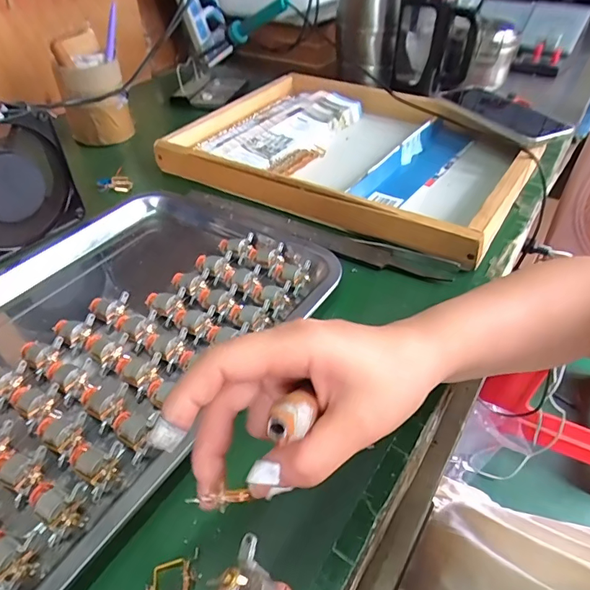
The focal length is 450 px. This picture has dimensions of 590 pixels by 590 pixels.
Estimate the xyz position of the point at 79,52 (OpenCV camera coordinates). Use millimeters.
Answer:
(-285, -321, 591)

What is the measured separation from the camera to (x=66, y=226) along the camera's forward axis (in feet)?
1.57

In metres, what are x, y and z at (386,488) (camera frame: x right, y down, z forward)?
(0.054, 0.114, 0.264)

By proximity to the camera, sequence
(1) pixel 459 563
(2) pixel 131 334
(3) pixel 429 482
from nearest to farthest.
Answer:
1. (3) pixel 429 482
2. (2) pixel 131 334
3. (1) pixel 459 563

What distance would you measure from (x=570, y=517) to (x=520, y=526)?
75.5 centimetres

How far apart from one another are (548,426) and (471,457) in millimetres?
181

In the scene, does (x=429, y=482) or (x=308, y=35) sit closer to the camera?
(x=429, y=482)

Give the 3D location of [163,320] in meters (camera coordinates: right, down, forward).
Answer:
(-0.111, 0.021, 0.376)

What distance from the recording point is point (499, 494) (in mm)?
1037

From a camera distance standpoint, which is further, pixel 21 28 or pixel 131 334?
pixel 21 28

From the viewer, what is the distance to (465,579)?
1.286ft

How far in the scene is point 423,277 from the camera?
40.0 cm

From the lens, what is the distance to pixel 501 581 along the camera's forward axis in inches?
14.35

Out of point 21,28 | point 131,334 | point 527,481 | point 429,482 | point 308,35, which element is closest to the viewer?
point 429,482

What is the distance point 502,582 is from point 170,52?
3.302 feet

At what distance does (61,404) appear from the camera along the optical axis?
31.1cm

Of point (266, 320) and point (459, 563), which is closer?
point (266, 320)

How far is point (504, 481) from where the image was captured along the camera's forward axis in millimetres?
1038

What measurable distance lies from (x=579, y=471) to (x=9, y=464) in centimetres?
112.0

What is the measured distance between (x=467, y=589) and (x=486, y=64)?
0.77 m

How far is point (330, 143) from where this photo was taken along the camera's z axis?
2.042ft

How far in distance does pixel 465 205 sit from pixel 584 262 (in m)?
0.21

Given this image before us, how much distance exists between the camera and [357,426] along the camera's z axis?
0.18 m
